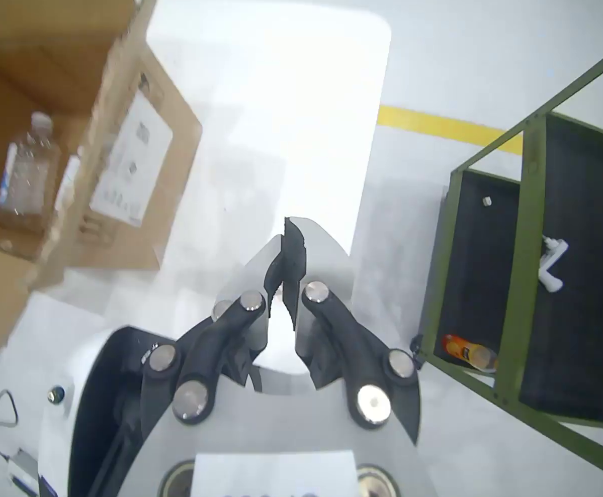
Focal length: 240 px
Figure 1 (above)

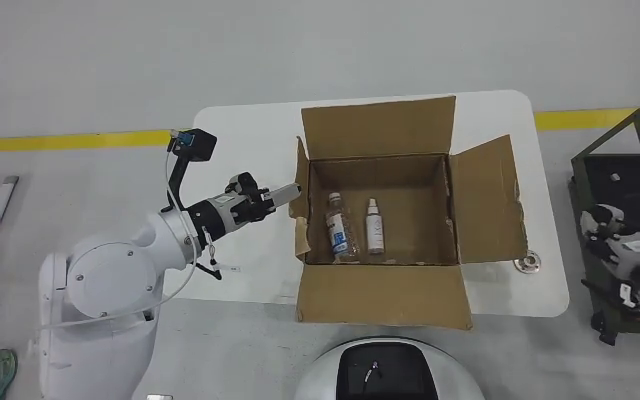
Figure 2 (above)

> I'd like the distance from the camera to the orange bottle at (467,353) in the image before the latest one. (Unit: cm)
approx. 69.9cm
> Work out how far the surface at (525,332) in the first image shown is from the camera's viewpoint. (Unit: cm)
approx. 46.1cm
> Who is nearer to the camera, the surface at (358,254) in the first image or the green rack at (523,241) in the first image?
the green rack at (523,241) in the first image
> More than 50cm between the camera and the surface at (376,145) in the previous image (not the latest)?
yes
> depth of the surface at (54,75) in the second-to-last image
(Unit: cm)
approx. 25.7cm
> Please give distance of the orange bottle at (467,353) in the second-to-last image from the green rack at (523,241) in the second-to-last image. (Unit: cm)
approx. 36.5cm
